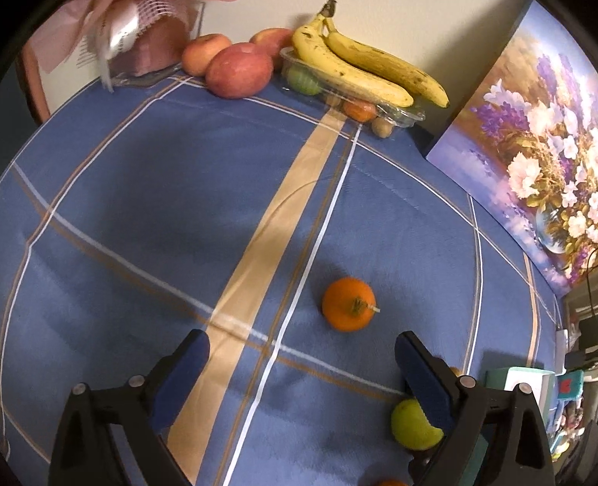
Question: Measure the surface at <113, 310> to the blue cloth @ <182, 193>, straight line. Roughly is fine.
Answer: Looks like 10 centimetres.

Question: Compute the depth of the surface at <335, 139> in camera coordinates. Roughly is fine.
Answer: The surface at <335, 139> sits about 23 centimetres away.

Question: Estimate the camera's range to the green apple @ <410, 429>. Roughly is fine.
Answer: Depth: 11 centimetres.

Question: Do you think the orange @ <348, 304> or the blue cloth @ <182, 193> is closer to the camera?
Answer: The orange, it seems.

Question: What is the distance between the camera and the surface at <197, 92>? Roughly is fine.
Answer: It's 22 centimetres away.

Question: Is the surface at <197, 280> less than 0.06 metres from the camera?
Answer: no

